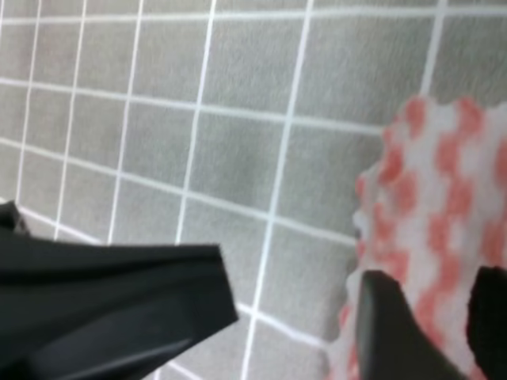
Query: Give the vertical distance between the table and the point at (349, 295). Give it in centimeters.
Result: 0.0 centimetres
